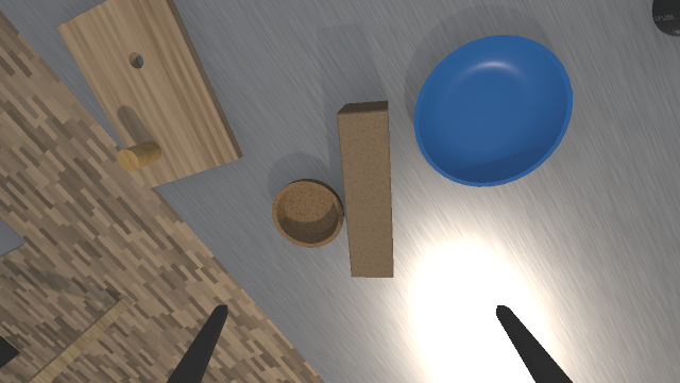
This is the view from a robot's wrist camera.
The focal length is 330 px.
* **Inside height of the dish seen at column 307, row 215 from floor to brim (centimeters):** 1.3 centimetres
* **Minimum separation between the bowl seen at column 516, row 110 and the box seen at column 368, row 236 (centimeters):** 1.6 centimetres
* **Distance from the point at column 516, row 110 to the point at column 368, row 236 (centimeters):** 12.8 centimetres
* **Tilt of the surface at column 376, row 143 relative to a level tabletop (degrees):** 0°
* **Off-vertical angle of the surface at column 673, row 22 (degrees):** 4°
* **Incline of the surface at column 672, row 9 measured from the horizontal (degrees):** 86°
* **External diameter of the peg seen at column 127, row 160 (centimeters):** 1.7 centimetres
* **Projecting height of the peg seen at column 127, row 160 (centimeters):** 2.6 centimetres
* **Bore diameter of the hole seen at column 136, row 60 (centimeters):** 1.1 centimetres
